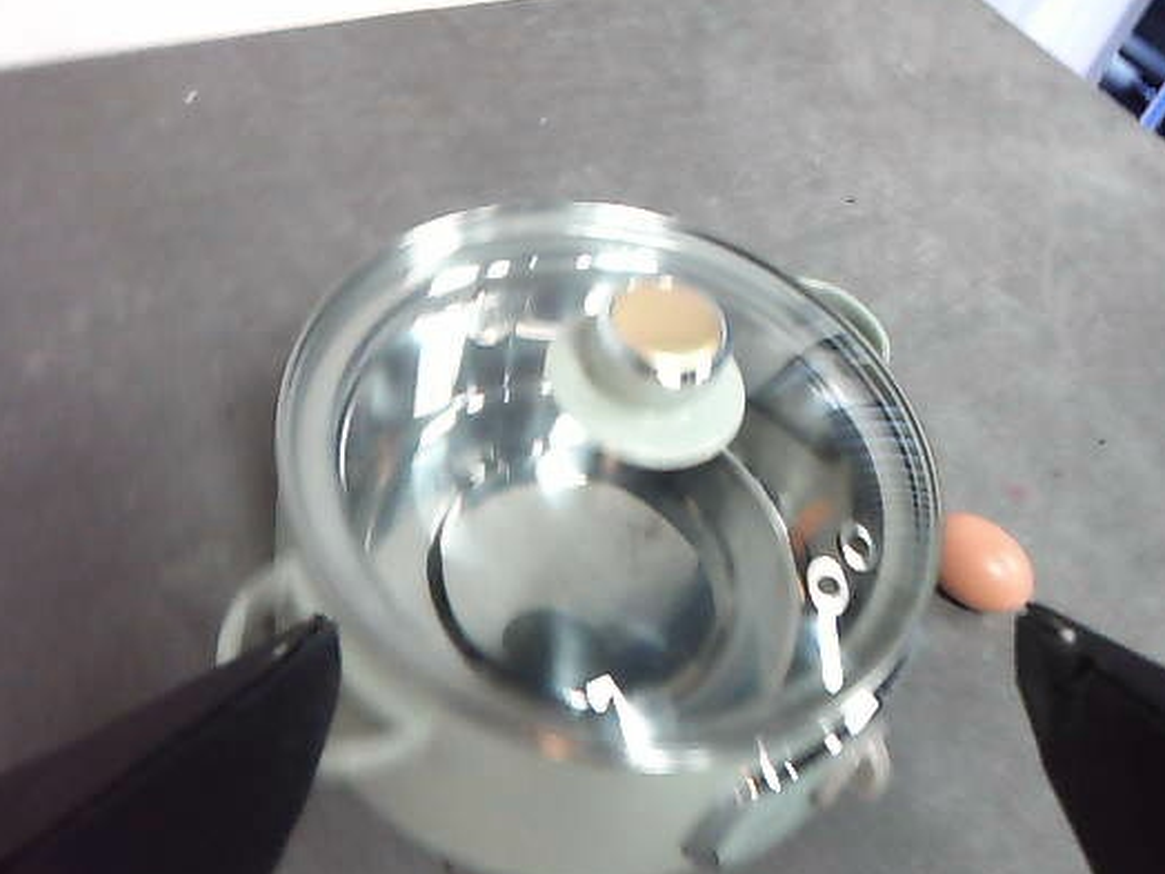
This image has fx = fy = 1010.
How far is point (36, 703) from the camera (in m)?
0.391
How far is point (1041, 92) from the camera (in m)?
0.921
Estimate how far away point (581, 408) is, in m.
0.332
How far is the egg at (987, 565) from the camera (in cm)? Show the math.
Physical size ≈ 4.5 cm
Opposite edges: (987, 521), (987, 610)
Size in the image = 610 - 521 = 89 px
Distance = focal length × physical size / size in the image = 1010 × 4.5 / 89 = 51.1 cm
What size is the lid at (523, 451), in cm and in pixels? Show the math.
Physical size ≈ 23.8 cm
Opposite edges: (291, 359), (922, 609)
Size in the image = √((922 - 291)² + (609 - 359)²) = 679 px
